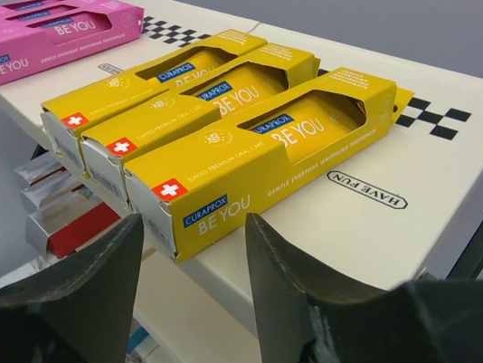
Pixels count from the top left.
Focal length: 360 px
Q: Suppose the picture were reflected as in a mirror. Where would the black checkered strip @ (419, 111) sit relative to the gripper, left or right?
(A) left (B) right
A: A
Q: A hand reaching in from which edge of the photo is less likely to knock the black checkered strip, left or right?
(A) right (B) left
A: B
